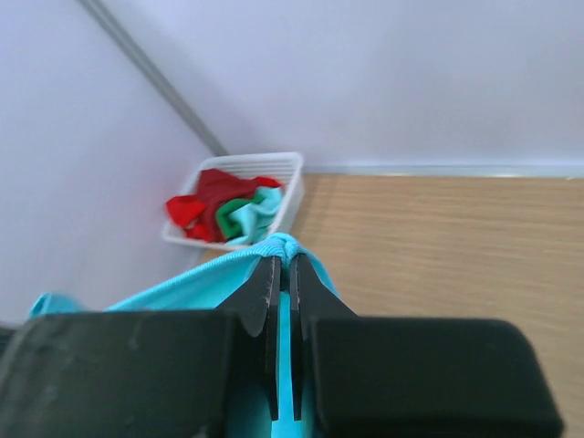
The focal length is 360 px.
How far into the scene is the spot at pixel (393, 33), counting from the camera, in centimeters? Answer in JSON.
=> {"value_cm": 56.5}
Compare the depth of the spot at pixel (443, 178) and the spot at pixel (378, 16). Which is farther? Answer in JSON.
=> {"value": "spot at pixel (443, 178)"}
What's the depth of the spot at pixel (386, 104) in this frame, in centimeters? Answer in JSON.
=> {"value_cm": 69.0}
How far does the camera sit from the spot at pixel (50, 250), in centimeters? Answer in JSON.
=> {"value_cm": 71.5}
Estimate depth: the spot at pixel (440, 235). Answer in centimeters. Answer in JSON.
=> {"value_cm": 68.4}
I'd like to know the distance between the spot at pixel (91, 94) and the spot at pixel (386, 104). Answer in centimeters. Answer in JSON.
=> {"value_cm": 61.5}
